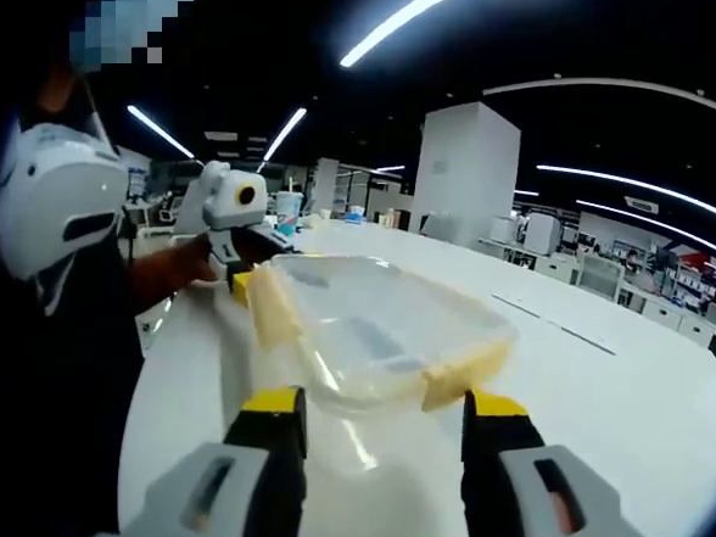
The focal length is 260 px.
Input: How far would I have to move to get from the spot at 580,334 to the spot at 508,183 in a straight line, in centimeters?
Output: 342.2 cm
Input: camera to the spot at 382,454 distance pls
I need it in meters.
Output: 0.127 m
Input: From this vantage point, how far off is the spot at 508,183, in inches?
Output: 117.6 in
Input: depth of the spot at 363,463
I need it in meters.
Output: 0.120 m
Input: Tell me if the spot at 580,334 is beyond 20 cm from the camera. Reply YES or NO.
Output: YES
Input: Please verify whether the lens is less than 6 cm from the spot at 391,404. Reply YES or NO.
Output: NO
